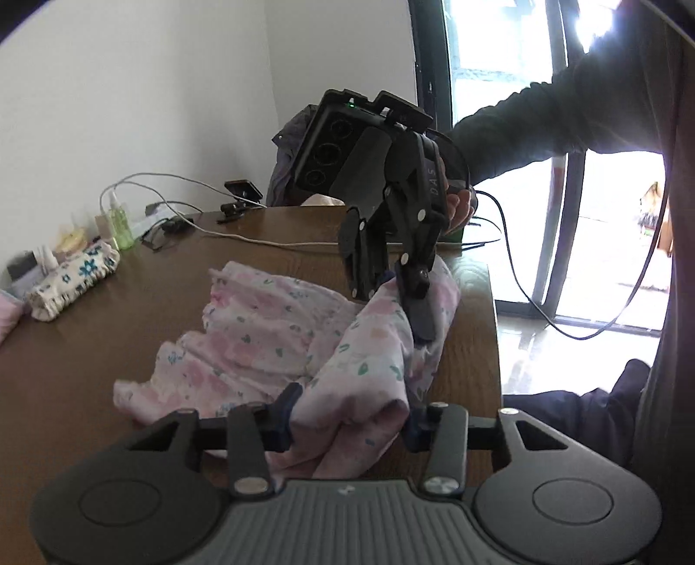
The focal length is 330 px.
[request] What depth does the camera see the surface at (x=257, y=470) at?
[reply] about 2.6 inches
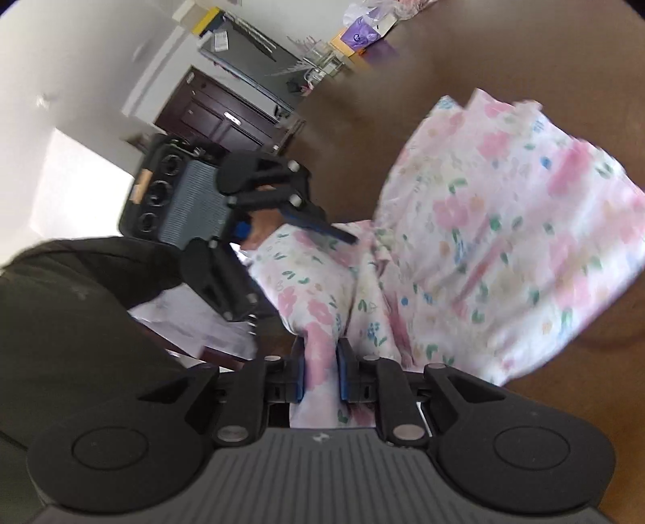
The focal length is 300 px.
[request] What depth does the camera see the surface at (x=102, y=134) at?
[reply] about 106.9 inches
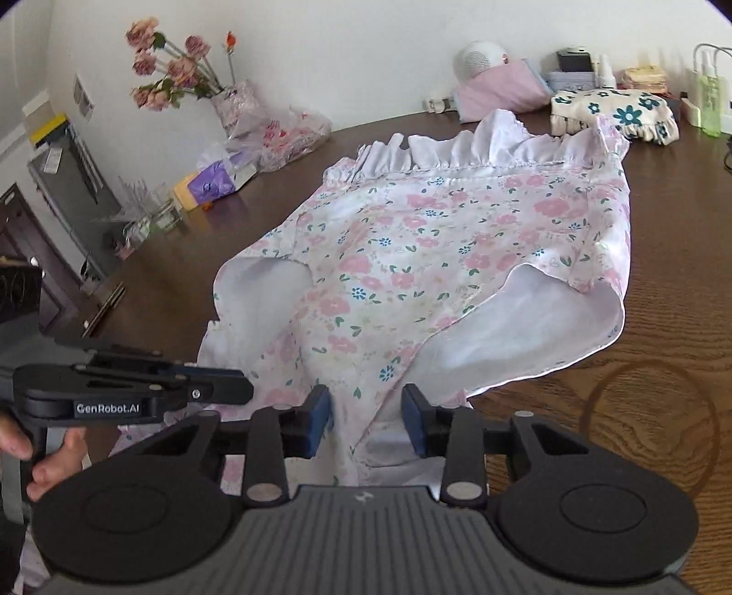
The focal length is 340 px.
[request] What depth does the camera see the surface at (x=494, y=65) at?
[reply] about 17.0 inches
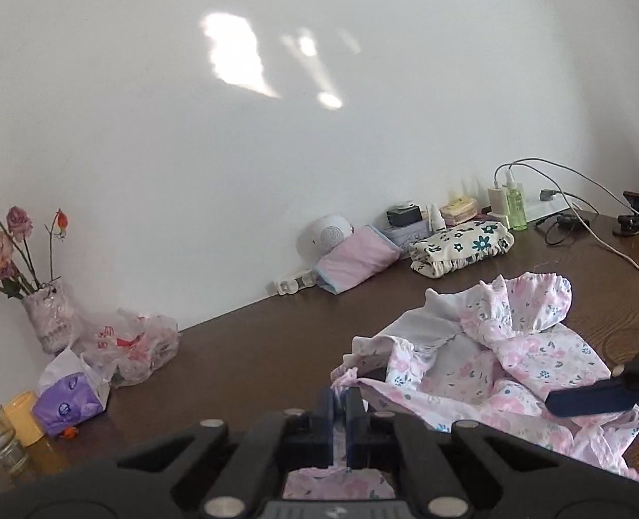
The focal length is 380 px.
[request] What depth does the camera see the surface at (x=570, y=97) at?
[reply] about 31.5 inches
